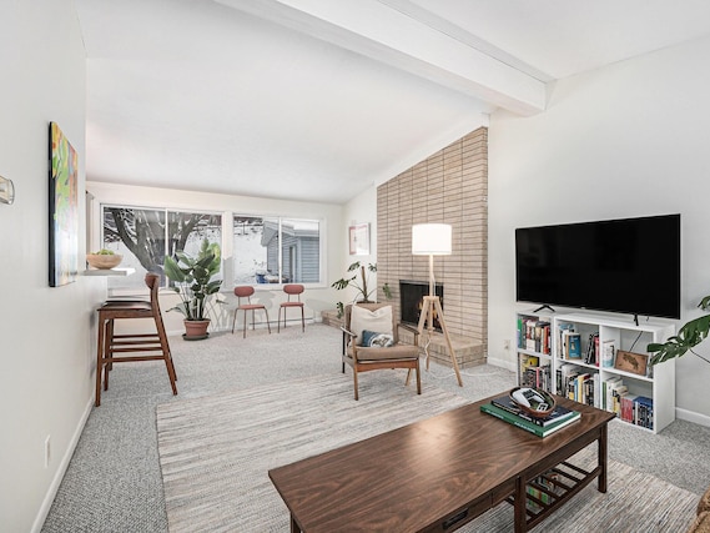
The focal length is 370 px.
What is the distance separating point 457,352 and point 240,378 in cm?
228

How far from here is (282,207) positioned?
6886 millimetres

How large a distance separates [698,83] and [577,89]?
893 mm

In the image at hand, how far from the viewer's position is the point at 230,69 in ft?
10.6

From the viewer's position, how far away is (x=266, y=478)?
6.85ft

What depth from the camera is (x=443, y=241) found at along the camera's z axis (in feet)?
12.0

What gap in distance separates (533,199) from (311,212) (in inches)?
171

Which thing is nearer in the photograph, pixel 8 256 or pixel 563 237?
pixel 8 256

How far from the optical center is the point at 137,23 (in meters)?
2.65

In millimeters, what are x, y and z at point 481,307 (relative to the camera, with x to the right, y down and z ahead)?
(1444, 470, 4219)

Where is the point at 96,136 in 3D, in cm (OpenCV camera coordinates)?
(-280, -141, 420)

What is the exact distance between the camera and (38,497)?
1.70 metres

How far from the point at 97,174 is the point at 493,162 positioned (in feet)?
16.9

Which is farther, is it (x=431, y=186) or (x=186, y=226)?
(x=186, y=226)

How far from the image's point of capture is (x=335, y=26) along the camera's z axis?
7.69ft

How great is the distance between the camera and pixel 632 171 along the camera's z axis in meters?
2.94

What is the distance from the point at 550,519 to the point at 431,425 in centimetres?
67

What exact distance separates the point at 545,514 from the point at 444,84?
3.14 m

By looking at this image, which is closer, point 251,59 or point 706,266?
point 706,266

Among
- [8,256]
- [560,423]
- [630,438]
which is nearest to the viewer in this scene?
[8,256]

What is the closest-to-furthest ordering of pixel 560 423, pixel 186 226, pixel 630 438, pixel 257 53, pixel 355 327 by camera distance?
pixel 560 423
pixel 630 438
pixel 257 53
pixel 355 327
pixel 186 226

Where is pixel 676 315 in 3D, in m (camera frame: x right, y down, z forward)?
(2.21, 0.33, 2.48)

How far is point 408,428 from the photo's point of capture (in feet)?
6.00
